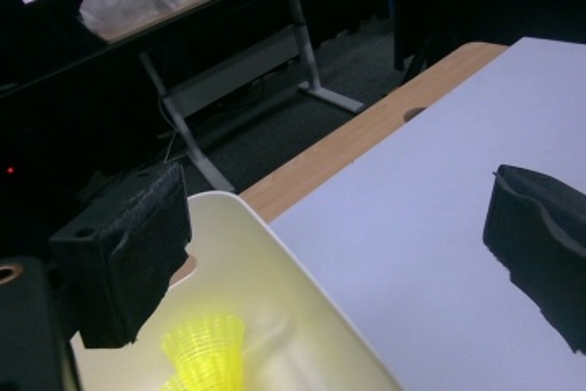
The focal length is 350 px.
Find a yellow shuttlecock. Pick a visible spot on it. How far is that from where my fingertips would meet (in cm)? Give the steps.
Where the fingertips would meet: pixel (344, 202), depth: about 11.2 cm
Yellow shuttlecock: pixel (204, 346), depth: about 26.0 cm
Ahead = object depth - fingertip depth = 26.0 - 11.2 = 14.8 cm
Right of the fingertips: about -9.0 cm
Down from the fingertips: about 10.9 cm
Total distance = sqrt(ahead^2 + right^2 + down^2) = sqrt(14.8^2 + (-9.0)^2 + 10.9^2) = 20.5 cm
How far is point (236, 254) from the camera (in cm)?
27.3
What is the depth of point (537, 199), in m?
0.080
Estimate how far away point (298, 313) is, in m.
0.296
